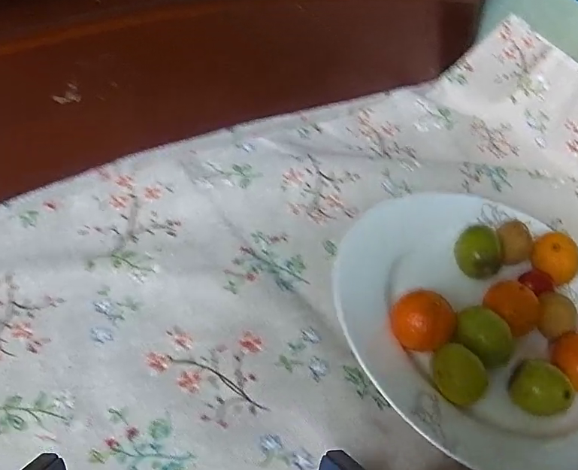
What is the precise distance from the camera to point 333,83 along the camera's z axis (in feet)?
1.35

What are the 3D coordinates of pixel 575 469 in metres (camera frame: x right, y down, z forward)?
(0.140, 0.102, 0.224)

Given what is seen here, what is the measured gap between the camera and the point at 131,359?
9.73 inches

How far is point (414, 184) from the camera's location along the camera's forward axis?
0.38 m

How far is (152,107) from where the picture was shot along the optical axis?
326 millimetres

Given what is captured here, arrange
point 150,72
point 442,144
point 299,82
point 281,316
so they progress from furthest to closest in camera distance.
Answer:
point 442,144, point 299,82, point 150,72, point 281,316

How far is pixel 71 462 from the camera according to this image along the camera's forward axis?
203 millimetres

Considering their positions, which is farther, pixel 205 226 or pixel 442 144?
pixel 442 144

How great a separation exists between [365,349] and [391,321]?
0.87 inches

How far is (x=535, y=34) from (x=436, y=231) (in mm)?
246

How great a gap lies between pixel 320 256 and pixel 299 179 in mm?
61

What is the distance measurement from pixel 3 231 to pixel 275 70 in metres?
0.20

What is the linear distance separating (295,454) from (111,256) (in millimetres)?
144

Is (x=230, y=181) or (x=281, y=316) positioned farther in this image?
(x=230, y=181)

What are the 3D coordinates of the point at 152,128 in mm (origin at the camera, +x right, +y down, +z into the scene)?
(-82, -67, 335)

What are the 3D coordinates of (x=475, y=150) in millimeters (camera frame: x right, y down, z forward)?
(154, -72, 444)

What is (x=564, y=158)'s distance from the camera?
0.45 meters

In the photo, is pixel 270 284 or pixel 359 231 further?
pixel 359 231

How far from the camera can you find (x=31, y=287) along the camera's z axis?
26.8cm

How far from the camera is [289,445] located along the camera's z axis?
0.745 ft

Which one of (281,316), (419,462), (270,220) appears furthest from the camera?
(270,220)

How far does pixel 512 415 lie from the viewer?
0.819 ft

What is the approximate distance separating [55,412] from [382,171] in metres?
0.26
